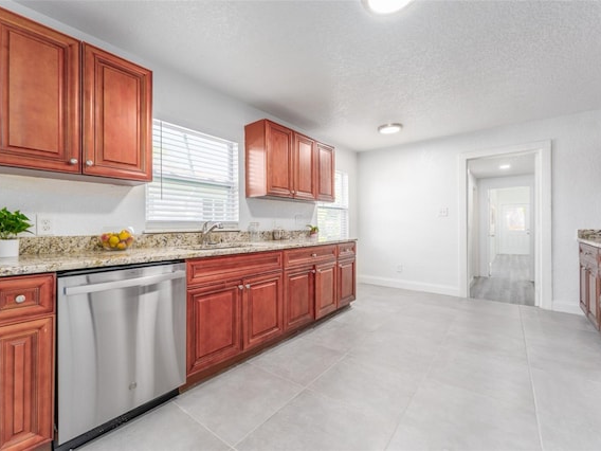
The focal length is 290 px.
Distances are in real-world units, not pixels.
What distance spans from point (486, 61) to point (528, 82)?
2.28ft

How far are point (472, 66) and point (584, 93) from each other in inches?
60.4

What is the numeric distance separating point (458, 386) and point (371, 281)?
3.26 meters

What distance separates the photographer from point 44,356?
4.30 feet

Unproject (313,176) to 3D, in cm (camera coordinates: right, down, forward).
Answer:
(17, -63, 367)

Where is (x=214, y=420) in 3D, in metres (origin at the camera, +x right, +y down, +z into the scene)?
(-0.48, 1.09, 1.61)

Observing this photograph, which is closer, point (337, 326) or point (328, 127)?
point (337, 326)

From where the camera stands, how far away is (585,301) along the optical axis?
3019mm

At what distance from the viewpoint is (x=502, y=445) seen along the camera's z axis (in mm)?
1394

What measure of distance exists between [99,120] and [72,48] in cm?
41

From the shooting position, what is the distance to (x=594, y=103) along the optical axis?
310 cm

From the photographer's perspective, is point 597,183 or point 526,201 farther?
point 526,201

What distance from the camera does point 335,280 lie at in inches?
130

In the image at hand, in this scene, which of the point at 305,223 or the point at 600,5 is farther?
the point at 305,223

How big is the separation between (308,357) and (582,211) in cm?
369

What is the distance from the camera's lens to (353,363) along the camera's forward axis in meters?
2.24

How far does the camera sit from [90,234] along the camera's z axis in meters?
2.04

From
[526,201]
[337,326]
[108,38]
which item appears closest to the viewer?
[108,38]

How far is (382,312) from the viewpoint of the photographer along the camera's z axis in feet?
11.4

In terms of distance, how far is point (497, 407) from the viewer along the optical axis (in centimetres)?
168

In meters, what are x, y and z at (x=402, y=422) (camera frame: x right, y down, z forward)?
(0.56, 1.09, 1.57)

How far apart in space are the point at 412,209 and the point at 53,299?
4.51 meters

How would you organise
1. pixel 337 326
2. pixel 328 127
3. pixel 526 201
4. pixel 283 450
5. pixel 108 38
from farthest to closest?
pixel 526 201 → pixel 328 127 → pixel 337 326 → pixel 108 38 → pixel 283 450
